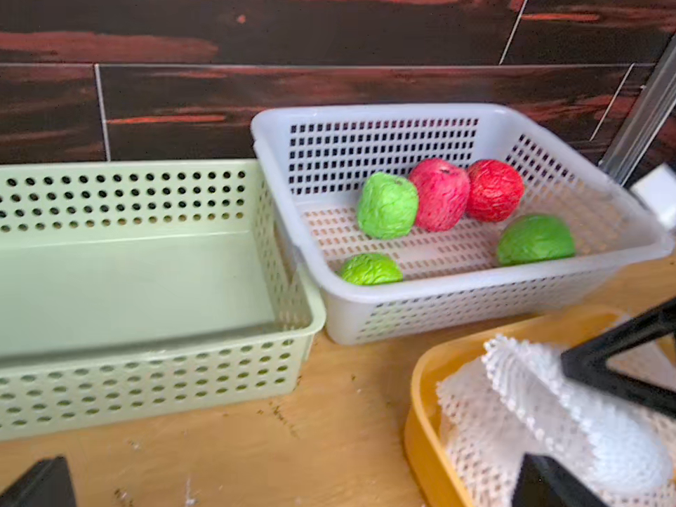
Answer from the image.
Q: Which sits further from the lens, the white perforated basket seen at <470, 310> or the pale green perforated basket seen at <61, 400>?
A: The white perforated basket
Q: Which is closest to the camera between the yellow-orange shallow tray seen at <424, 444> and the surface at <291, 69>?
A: The yellow-orange shallow tray seen at <424, 444>
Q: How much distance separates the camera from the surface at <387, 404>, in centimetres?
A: 40 cm
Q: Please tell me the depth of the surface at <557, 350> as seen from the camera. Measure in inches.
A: 13 in
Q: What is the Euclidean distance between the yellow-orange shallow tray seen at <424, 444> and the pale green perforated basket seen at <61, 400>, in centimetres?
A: 23 cm
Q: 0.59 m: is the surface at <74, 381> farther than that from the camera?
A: No
